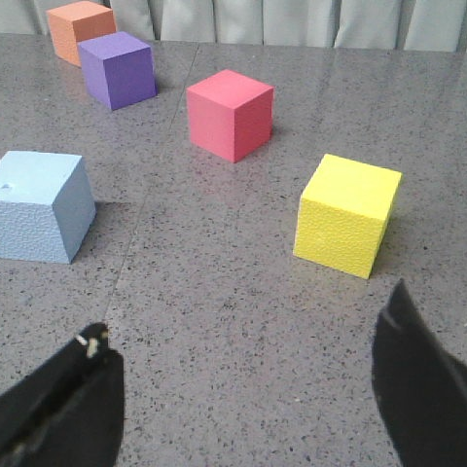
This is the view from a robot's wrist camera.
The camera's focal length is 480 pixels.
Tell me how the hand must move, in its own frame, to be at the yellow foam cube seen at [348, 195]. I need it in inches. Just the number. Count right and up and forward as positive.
+3.0, -1.2, +9.0
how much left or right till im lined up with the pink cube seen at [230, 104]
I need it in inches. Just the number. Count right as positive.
-0.4
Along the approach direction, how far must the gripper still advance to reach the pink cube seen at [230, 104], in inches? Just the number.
13.9
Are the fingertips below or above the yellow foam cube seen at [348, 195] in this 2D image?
below
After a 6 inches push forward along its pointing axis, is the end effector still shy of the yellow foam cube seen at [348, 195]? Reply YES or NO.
YES
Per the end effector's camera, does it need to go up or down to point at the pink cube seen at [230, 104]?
up
